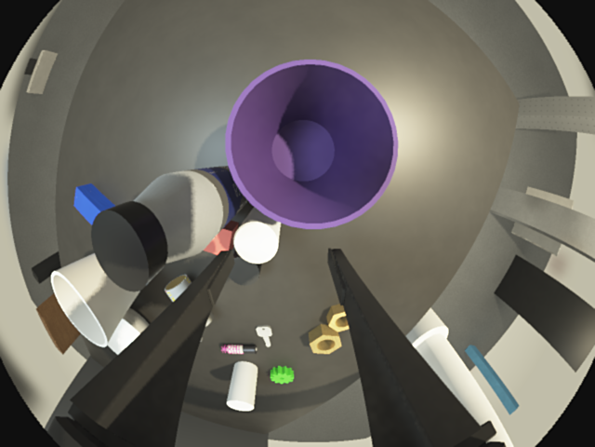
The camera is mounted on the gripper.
Query: Where's the key located at <264, 332> relative to the claw, left or right?
(A) right
(B) left
Result: B
Query: alignment move for the bottle?
(A) left 3.6 centimetres, down 4.2 centimetres
(B) right 3.6 centimetres, up 4.2 centimetres
(C) right 3.6 centimetres, down 4.2 centimetres
(D) left 3.6 centimetres, up 4.2 centimetres
Result: D
Query: What planar nudge makes the fingers point straight at the nut located at <323, 334>?
(A) left 4.4 centimetres, down 13.9 centimetres
(B) right 4.4 centimetres, up 13.9 centimetres
(C) right 4.4 centimetres, down 13.9 centimetres
(D) left 4.4 centimetres, up 13.9 centimetres
Result: C
